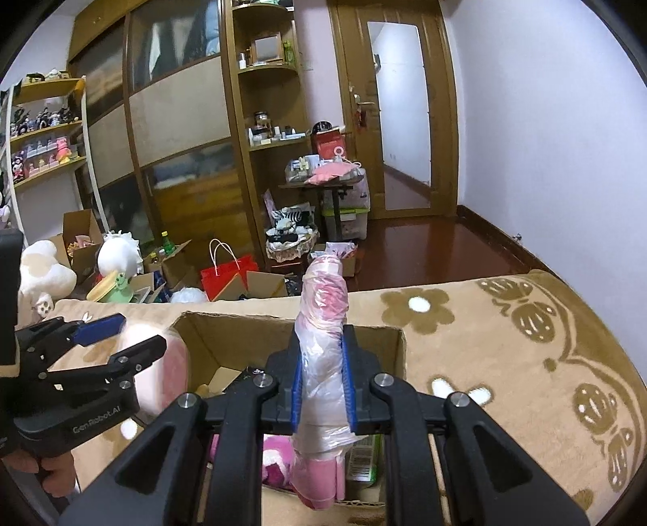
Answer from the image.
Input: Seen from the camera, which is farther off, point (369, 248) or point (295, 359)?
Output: Point (369, 248)
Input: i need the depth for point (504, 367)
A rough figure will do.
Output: 233 mm
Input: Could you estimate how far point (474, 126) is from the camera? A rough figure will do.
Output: 1389 mm
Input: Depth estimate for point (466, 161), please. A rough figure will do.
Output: 1635 mm
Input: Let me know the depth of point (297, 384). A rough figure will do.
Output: 81 mm
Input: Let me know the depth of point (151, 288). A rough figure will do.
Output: 860 mm
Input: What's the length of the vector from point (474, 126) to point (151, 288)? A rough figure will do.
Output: 2238 mm
